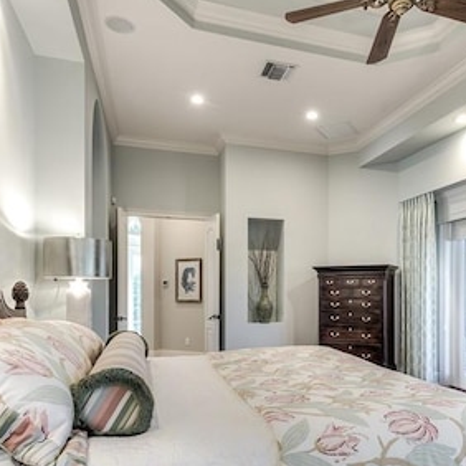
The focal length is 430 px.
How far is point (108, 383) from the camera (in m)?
1.205
